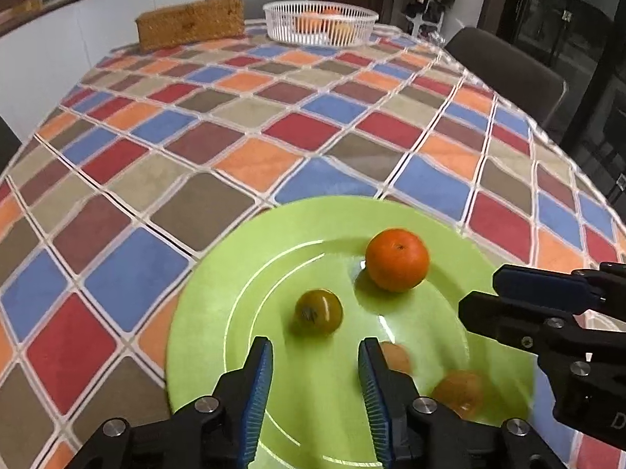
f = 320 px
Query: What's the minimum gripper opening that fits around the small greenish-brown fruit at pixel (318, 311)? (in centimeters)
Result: Around 2.6cm, I'd say.
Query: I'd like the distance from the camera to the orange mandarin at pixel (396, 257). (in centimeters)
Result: Its depth is about 18.3cm.
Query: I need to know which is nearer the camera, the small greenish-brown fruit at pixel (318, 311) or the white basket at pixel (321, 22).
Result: The small greenish-brown fruit, I think.
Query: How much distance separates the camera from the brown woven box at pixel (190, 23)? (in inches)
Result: Somewhere near 20.2in.
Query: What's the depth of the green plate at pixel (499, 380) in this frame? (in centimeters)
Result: It's 16.0cm away.
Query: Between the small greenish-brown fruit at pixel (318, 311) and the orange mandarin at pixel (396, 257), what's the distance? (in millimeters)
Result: Around 57mm.
